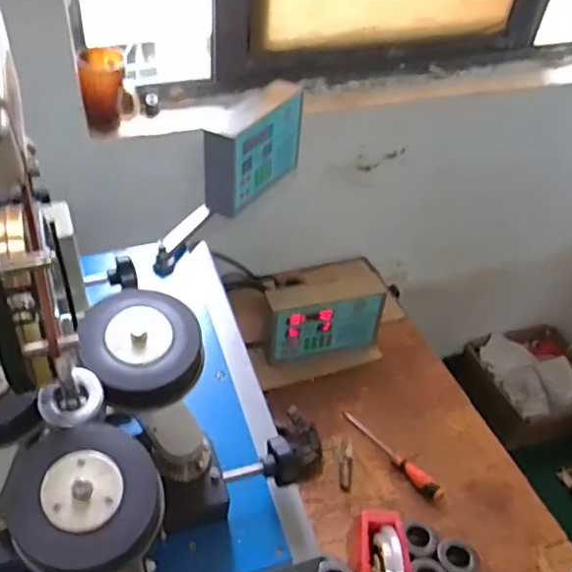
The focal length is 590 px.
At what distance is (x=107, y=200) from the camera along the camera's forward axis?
3.444ft

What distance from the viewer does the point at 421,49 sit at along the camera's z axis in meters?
1.246

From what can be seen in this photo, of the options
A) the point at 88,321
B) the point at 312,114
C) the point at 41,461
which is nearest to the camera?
the point at 41,461

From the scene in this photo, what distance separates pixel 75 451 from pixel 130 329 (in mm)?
145

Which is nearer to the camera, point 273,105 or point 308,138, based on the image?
point 273,105

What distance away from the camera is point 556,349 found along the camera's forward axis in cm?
185.5

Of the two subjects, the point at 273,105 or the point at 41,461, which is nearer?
the point at 41,461

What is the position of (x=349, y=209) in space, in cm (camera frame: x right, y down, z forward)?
(13.6, -16.4, 130.5)

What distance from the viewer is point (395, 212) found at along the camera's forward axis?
4.520 ft

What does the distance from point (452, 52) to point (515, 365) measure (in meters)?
0.924

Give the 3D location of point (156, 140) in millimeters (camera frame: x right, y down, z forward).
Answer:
(-231, -255, 1041)

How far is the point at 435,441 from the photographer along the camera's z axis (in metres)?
1.029

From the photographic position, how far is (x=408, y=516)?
94.4cm

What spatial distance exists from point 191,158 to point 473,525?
783 millimetres

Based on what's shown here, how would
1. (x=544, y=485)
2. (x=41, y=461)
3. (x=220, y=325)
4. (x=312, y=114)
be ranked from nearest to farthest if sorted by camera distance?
(x=41, y=461)
(x=220, y=325)
(x=312, y=114)
(x=544, y=485)

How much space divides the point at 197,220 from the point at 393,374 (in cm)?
47.9

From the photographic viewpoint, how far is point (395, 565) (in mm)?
779

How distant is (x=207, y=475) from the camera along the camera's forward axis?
0.683 metres

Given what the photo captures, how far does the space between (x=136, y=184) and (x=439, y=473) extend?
2.404ft

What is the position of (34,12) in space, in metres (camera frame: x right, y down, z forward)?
(-0.359, -0.389, 0.842)

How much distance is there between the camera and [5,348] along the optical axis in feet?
1.571

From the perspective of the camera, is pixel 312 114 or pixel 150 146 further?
pixel 312 114

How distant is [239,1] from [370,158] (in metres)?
0.405
